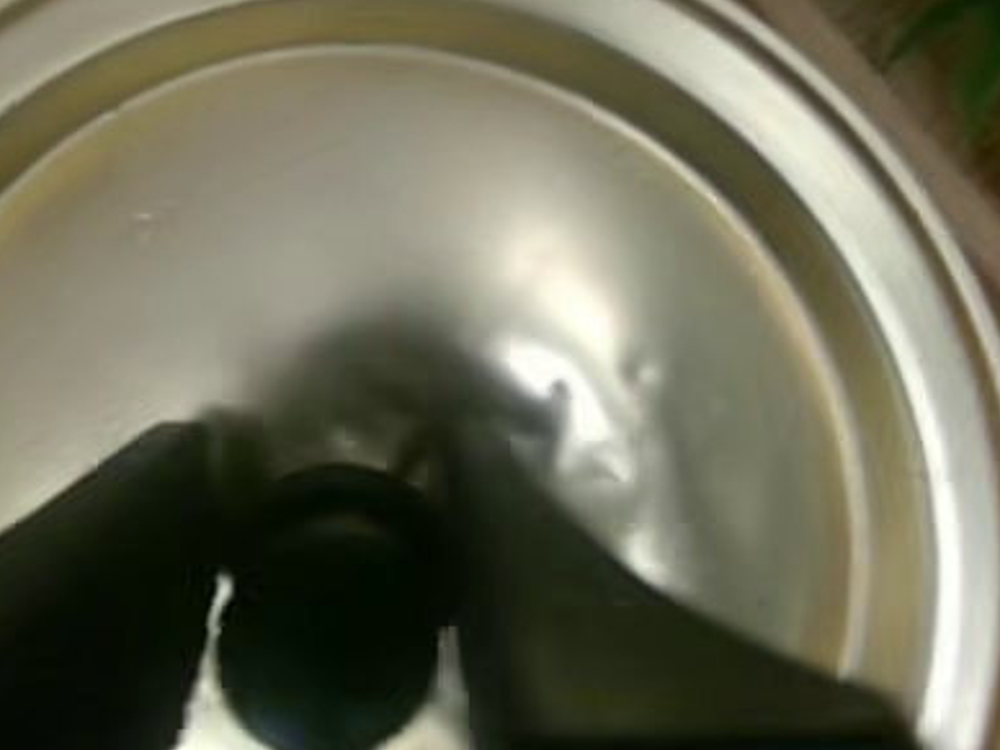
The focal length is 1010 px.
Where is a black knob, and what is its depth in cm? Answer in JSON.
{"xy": [331, 625], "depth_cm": 11.0}
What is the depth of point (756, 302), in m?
0.129
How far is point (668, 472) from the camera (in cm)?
12.7
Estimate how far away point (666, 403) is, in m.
0.128
